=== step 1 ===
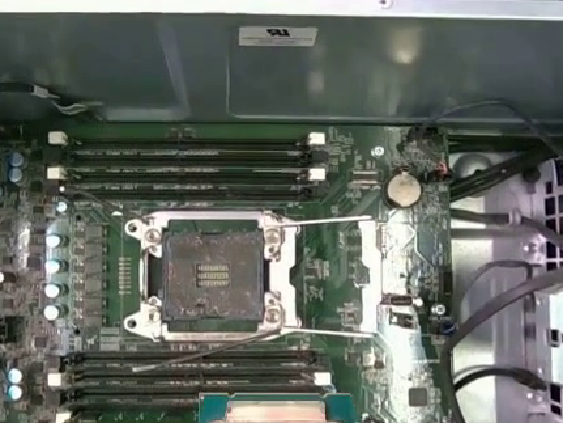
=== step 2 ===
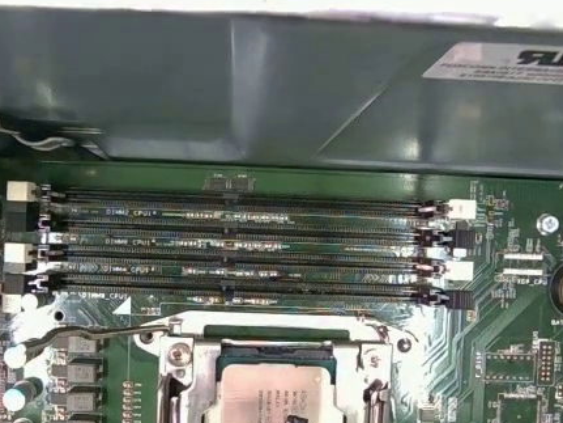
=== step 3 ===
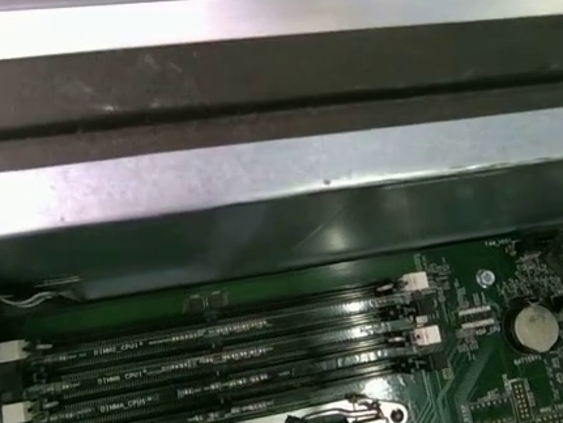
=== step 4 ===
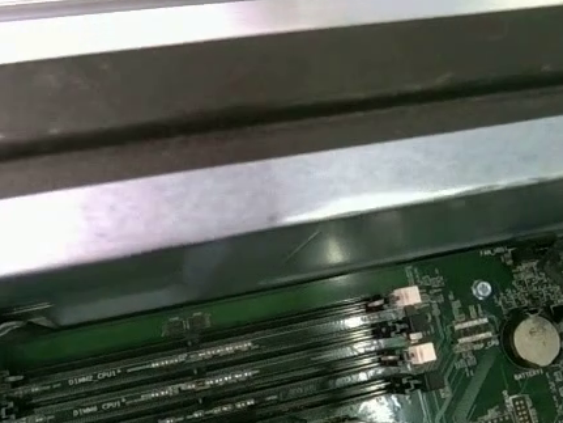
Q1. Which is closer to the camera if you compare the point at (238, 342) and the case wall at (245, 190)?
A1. The nearer one is the case wall at (245, 190).

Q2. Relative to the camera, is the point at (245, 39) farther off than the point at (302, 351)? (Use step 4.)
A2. no

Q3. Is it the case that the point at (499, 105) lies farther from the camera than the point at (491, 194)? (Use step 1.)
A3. no

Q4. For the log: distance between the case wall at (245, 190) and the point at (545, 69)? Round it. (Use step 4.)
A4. Looks like 3cm.

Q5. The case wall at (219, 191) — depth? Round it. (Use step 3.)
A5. Looks like 6cm.

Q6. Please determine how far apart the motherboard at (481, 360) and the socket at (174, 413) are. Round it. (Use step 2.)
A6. Close to 12cm.

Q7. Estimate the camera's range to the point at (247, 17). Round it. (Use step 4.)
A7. The point at (247, 17) sits about 25cm away.

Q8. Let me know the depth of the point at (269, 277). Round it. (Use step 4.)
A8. Roughly 18cm from the viewpoint.

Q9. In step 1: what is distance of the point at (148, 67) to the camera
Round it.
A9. Its depth is about 23cm.

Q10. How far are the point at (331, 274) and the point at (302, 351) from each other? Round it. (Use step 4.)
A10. Straight line: 3cm.

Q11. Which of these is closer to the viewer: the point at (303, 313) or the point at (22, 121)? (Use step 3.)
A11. The closer one is the point at (22, 121).

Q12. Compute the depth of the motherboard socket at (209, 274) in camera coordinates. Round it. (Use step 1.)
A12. The depth is 30cm.

